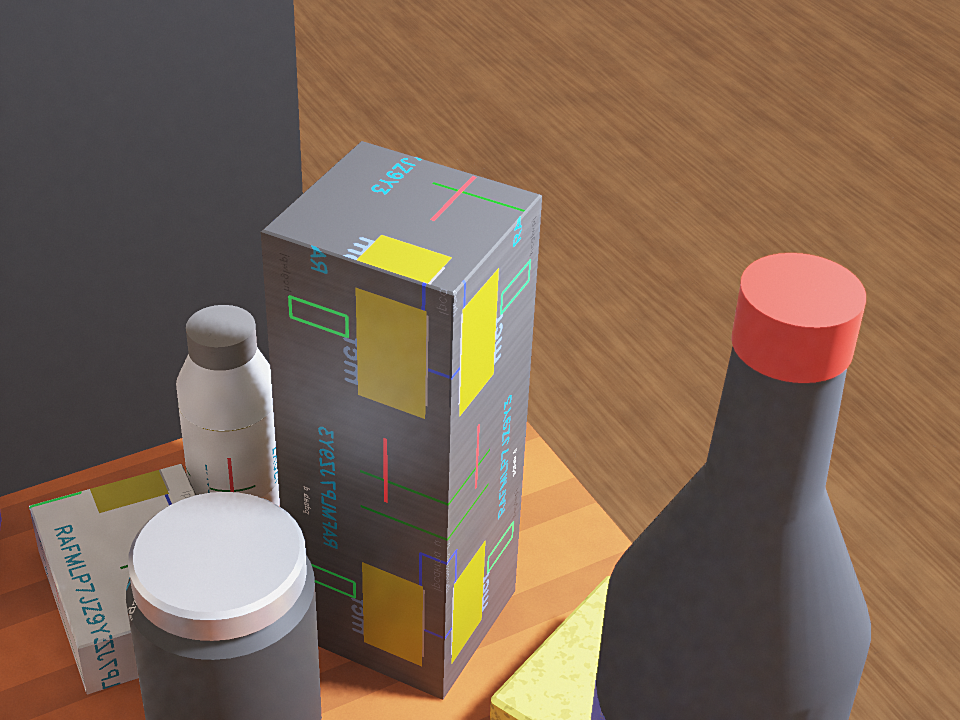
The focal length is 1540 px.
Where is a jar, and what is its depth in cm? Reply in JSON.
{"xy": [224, 612], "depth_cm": 54.4}
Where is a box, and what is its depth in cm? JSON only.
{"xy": [403, 402], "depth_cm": 55.4}
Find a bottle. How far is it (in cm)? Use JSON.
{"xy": [227, 406], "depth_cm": 67.6}
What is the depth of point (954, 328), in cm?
217.8
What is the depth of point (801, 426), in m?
0.381
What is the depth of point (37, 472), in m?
1.049
